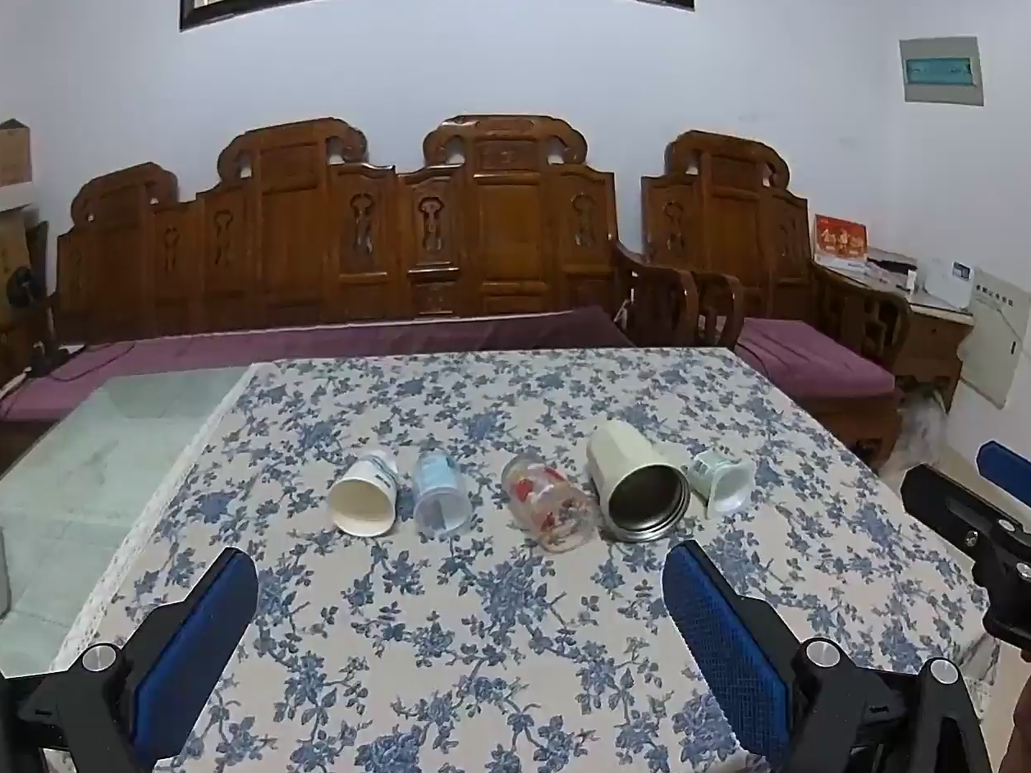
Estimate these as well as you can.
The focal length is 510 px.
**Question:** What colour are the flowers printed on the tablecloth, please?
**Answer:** The flowers on the tablecloth are blue.

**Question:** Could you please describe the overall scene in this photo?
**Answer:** Several cups and drink containers lie on their sides on a table with a floral cloth, with dark gripper fingers in the foreground. Behind the table are carved wooden seats with cushions, set against a pale wall.

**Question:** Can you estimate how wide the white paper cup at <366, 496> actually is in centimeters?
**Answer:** 6.9cm or so.

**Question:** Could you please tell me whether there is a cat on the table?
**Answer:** No, there isn't.

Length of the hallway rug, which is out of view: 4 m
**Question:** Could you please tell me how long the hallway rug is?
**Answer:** The hallway rug is 4 m long.

